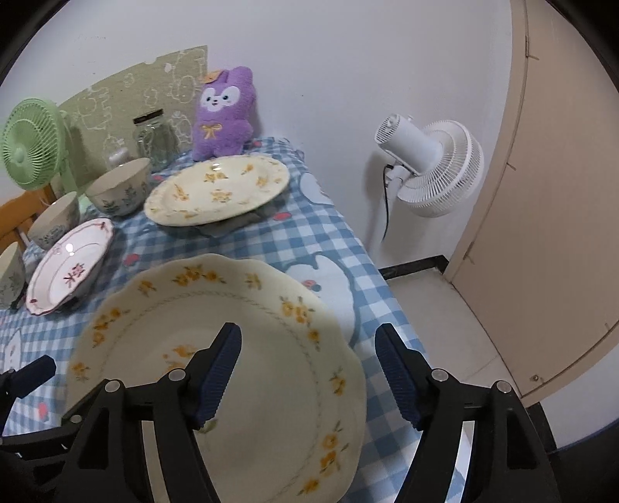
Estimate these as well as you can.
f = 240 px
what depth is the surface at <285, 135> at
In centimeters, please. 55.5 centimetres
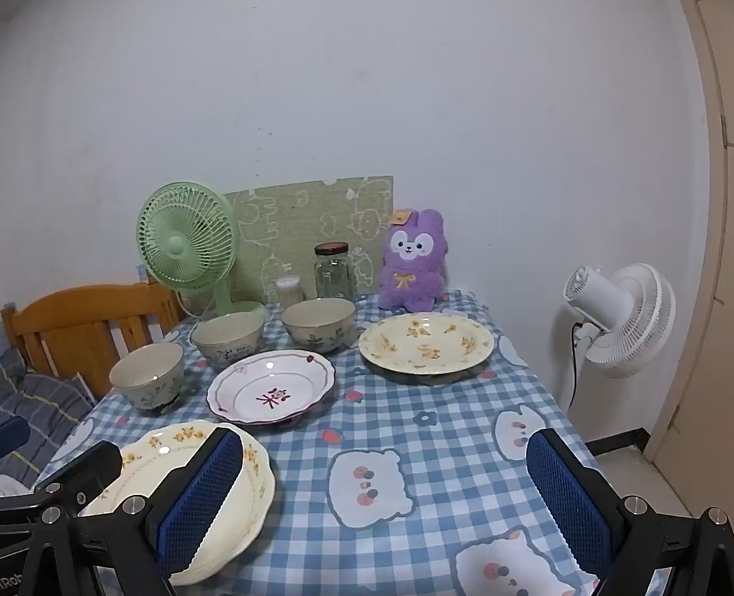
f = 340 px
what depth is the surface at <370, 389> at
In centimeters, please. 45.1 centimetres
